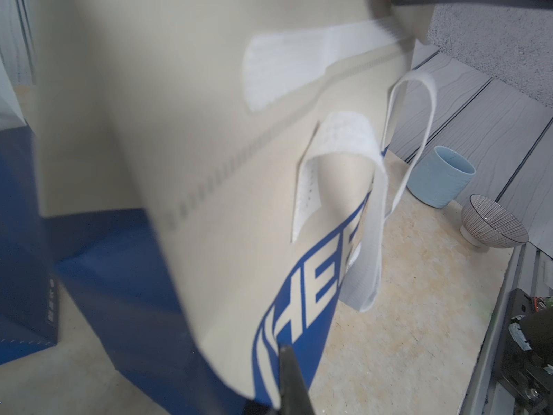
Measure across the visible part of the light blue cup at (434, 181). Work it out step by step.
Physical size ~ 12.4 cm
Edges: (418, 198), (460, 155)
Apparent size = sqrt((460 - 418)**2 + (198 - 155)**2) = 60 px
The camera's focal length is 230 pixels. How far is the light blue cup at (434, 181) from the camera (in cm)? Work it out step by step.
Distance from the camera = focal length * physical size / apparent size = 230 * 12.4 / 60 = 47.5 cm
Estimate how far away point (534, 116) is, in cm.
46.7
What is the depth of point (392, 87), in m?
0.108
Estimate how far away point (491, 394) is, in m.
0.276
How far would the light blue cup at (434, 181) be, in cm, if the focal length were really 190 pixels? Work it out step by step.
Distance from the camera = focal length * physical size / apparent size = 190 * 12.4 / 60 = 39.3 cm
